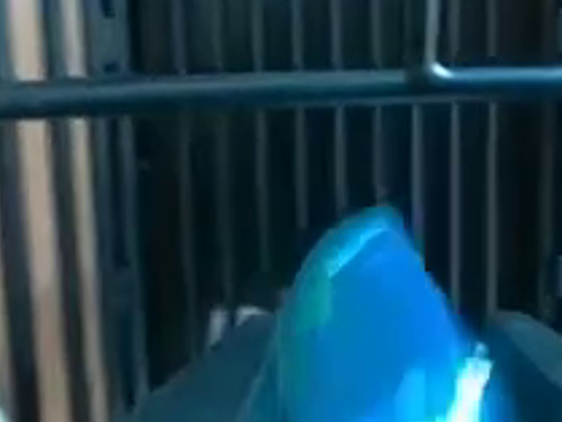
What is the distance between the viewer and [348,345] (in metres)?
0.094

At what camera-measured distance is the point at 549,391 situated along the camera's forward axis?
0.272ft

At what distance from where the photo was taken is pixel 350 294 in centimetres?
9.8

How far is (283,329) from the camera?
0.100 metres
